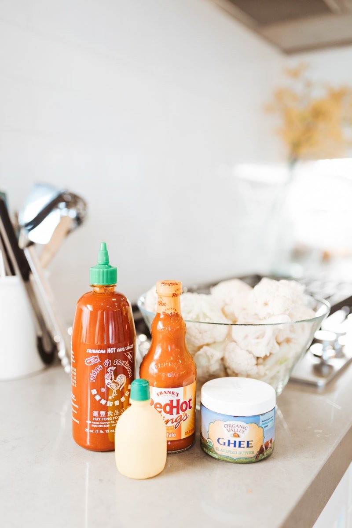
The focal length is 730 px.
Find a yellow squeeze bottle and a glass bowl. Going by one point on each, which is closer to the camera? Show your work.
Yellow squeeze bottle: at (140, 436), depth ≈ 82.5 cm
Glass bowl: at (249, 346), depth ≈ 96.5 cm
Compare the depths: 82.5 < 96.5
Answer: yellow squeeze bottle
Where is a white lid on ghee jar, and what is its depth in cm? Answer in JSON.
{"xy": [238, 396], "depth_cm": 87.7}
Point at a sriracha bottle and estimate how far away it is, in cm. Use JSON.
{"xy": [101, 358], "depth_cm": 86.9}
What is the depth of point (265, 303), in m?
1.00
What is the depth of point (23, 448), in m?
0.92
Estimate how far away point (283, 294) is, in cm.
99.9
